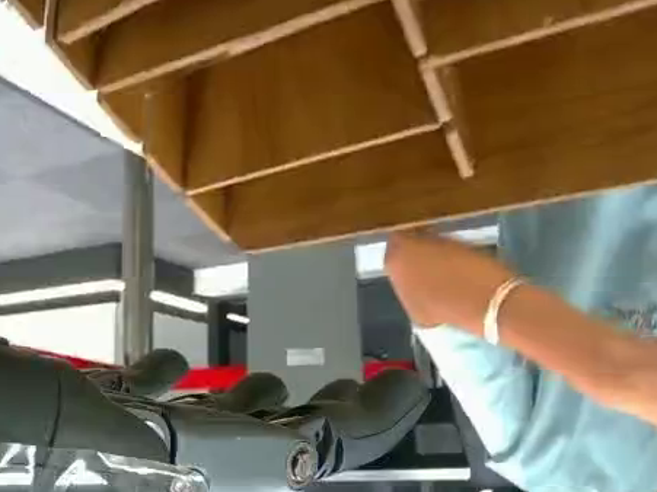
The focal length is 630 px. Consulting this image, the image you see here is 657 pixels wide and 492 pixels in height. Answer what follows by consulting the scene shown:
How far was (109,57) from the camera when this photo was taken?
19.7 cm

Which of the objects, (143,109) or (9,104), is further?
(9,104)

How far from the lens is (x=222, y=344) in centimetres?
400.2

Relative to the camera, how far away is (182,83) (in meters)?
0.24

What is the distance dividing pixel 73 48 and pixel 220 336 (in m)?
3.90

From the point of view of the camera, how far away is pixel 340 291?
115.1 centimetres

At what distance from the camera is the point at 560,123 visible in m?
0.22

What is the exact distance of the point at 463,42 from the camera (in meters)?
0.18

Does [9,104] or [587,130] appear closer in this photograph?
[587,130]

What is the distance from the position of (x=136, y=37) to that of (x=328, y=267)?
981 millimetres

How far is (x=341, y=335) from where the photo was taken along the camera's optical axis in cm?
112.0

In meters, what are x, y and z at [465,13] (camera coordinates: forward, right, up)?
(0.178, 0.037, 0.064)

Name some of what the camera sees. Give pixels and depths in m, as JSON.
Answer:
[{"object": "box", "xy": [509, 99], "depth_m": 0.230}]

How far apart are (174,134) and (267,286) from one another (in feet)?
3.08

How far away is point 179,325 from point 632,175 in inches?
143.96

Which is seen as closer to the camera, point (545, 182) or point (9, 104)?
point (545, 182)

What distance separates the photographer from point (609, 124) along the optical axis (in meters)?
0.21

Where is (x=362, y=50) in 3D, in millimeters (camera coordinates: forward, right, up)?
(220, 11, 68)
